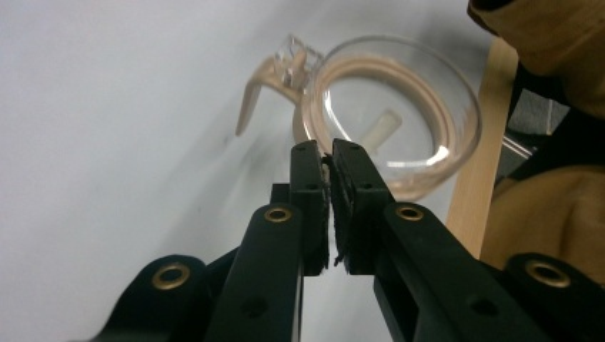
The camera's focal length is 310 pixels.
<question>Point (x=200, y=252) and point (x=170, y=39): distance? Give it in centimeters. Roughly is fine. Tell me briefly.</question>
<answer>Just about 18 cm.</answer>
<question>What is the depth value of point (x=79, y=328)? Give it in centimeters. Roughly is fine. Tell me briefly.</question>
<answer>It's about 16 cm away.</answer>
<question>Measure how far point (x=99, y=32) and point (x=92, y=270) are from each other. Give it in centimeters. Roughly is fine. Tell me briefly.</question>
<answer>They're about 18 cm apart.</answer>
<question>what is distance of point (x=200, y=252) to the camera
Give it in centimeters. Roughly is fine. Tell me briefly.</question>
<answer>19 cm or so.</answer>
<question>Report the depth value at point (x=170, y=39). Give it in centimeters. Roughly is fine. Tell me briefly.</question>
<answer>Around 25 cm.</answer>
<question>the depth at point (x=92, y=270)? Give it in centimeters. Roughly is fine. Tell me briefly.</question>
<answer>Roughly 17 cm from the viewpoint.</answer>
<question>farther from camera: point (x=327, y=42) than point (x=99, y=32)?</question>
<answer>yep</answer>
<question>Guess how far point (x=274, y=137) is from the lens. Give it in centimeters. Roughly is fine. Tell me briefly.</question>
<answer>Close to 24 cm.</answer>
